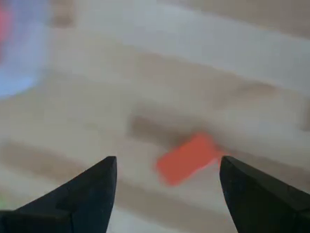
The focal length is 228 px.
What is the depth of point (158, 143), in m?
0.237
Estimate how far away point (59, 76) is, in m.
0.238
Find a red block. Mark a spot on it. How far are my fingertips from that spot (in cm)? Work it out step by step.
Where the fingertips would meet: at (170, 166), depth ≈ 10.9 cm
Red block: at (188, 159), depth ≈ 22.0 cm
Ahead = object depth − fingertip depth = 22.0 − 10.9 = 11.1 cm
Right of the fingertips ≈ 2.8 cm
Down from the fingertips ≈ 1.2 cm
Total distance = √(ahead² + right² + down²) = √(11.1² + 2.8² + 1.2²) = 11.5 cm
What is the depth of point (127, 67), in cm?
22.5
